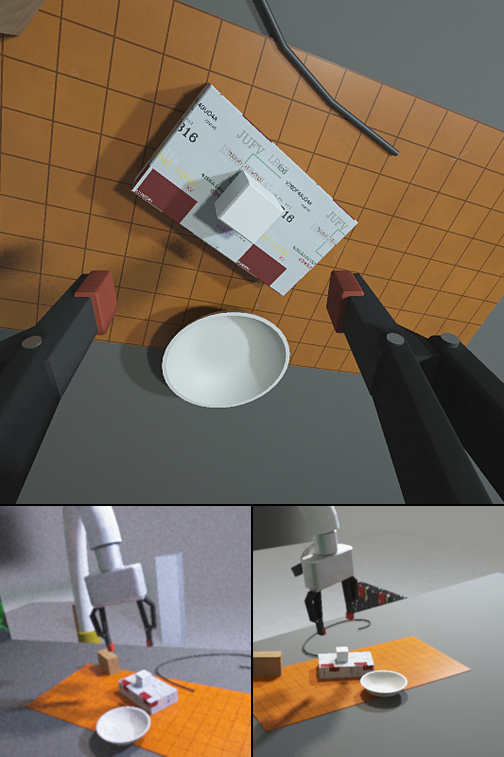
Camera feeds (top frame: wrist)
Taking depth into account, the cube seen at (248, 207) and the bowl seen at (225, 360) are 16.7 cm apart.
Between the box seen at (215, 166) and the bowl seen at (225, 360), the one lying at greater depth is the bowl.
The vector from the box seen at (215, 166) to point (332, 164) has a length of 8.8 cm.
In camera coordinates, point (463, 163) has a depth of 26.0 cm.
